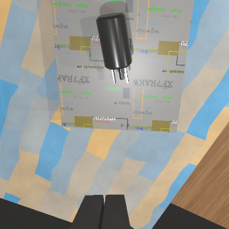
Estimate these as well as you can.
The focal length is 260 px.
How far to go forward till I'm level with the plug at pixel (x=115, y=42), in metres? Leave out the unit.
0.168

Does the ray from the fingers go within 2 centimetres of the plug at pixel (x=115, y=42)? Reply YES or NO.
NO

